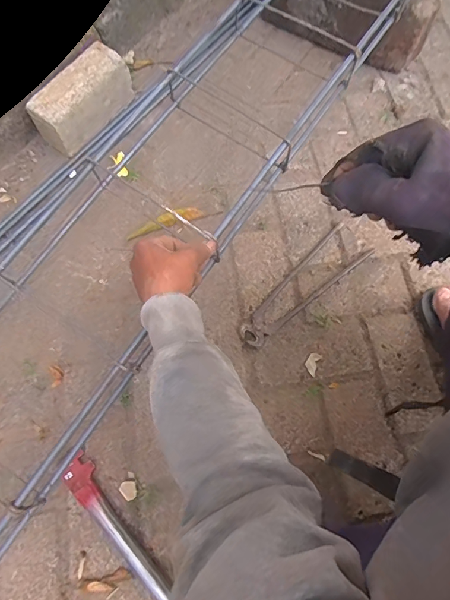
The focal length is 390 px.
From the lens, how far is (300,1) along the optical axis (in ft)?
2.686

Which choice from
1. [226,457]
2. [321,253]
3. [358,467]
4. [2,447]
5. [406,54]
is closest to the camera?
[226,457]

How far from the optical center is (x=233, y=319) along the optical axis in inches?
27.37

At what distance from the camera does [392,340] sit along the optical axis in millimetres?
681

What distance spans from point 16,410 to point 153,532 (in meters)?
0.290

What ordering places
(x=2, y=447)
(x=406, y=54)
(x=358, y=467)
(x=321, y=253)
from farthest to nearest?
(x=406, y=54) > (x=321, y=253) > (x=2, y=447) > (x=358, y=467)

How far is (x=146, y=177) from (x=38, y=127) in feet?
0.745

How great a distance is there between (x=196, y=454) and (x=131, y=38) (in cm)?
87.9

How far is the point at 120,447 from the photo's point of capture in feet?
2.052

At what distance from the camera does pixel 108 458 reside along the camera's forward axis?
617 millimetres

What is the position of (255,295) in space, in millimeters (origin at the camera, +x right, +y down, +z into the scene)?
(55, -8, 707)

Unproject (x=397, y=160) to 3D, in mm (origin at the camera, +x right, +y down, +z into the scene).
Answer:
(130, -105, 298)

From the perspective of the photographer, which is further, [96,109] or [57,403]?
[96,109]

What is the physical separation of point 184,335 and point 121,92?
2.053ft

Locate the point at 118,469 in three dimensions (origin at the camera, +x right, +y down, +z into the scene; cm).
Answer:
(-16.5, 26.1, 61.1)

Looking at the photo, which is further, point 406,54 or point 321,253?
point 406,54

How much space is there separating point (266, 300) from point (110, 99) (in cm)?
50.4

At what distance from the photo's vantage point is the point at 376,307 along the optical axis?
704mm

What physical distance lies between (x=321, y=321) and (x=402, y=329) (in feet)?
0.459

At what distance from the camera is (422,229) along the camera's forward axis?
0.958 feet

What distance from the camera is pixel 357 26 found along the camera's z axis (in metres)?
0.812

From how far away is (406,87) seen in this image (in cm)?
85.5

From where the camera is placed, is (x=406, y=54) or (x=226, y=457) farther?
(x=406, y=54)
